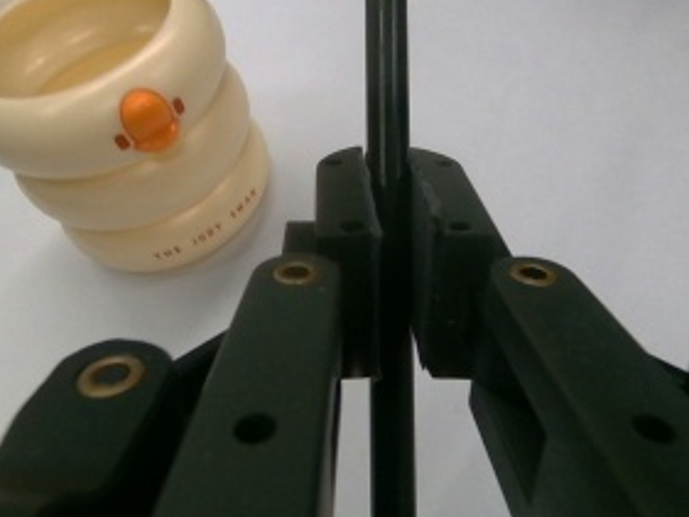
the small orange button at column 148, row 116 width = 1.8 centimetres
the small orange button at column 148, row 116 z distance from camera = 17.5 centimetres
